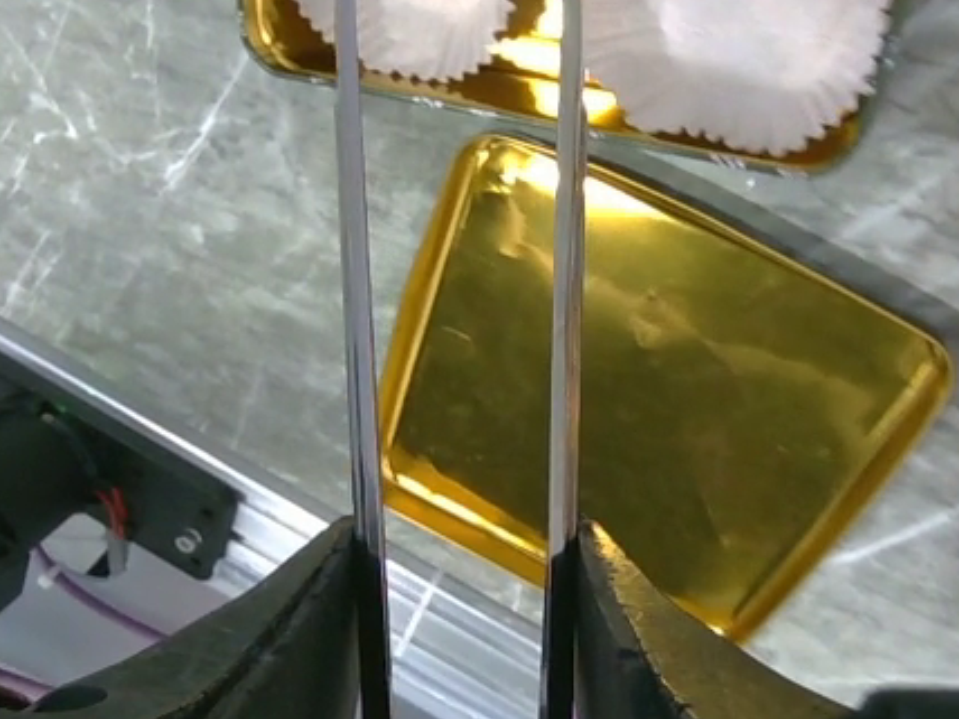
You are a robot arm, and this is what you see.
[request] Mirror this picture across its horizontal midline: is the tray at (753, 397) now left or right of centre?
[reply] right
[request] In a list sorted by increasing x-coordinate, would an object exactly at the image centre come before or after the tray at (753, 397)?
[reply] before
